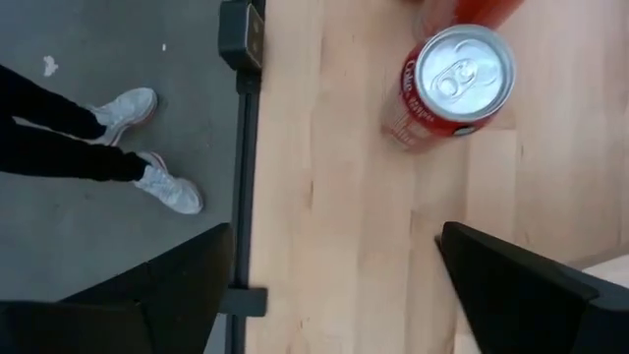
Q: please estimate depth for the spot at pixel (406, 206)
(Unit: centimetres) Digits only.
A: 30
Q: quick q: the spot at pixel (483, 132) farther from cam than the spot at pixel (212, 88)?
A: No.
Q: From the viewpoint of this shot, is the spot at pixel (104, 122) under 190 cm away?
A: Yes.
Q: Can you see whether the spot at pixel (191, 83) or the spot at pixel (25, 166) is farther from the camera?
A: spot at pixel (191, 83)
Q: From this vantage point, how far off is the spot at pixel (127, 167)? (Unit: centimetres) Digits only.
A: 100
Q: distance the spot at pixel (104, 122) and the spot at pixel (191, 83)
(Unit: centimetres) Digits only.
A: 33
